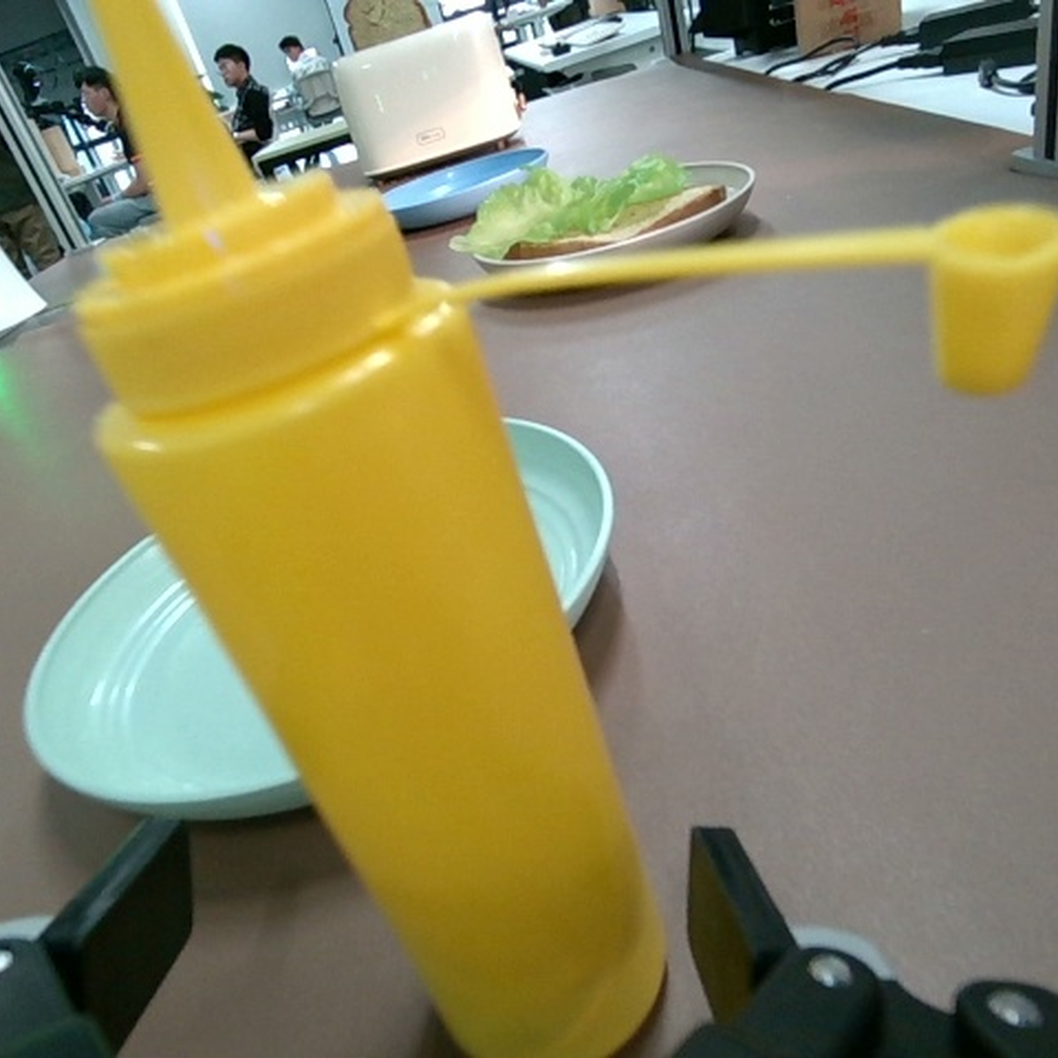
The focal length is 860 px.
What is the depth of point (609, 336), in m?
0.457
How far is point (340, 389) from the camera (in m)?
0.083
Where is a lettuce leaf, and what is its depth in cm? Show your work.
Pixel: (549, 208)
Endpoints: (476, 221), (685, 173)
Size in the image = √((685 − 476)² + (221 − 173)²) = 214 px
Real size ≈ 14.6 cm
Distance = focal length × real size / size in the image = 860 × 14.6 / 214 = 58.7 cm
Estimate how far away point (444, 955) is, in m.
0.129
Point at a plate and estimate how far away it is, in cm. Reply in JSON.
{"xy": [142, 717], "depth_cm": 26.6}
